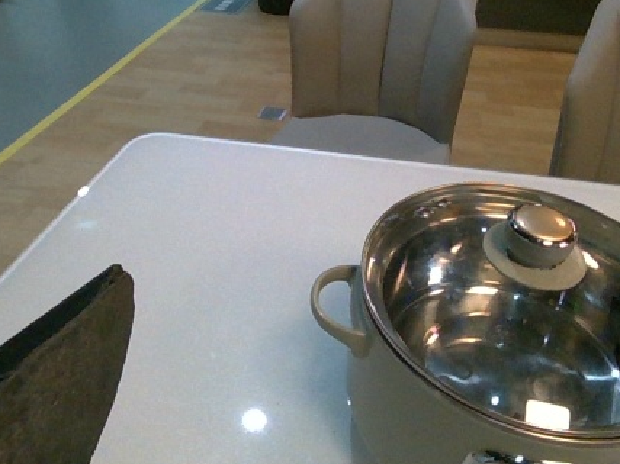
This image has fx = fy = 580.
Along the direction of approach, how far does the lid knob at pixel (x=539, y=232) lie ahead of the tips? (Unit: cm) Leave out the unit.
23.0
Along the tool's pointing axis, how far past the tip is the pot at pixel (x=436, y=451)? (Unit: cm) Leave out the unit.
13.8
do i go right to grab the pot at pixel (x=436, y=451)?
yes
Test item: indicate whether the lid knob at pixel (x=539, y=232) is located left or right of the gripper.
right
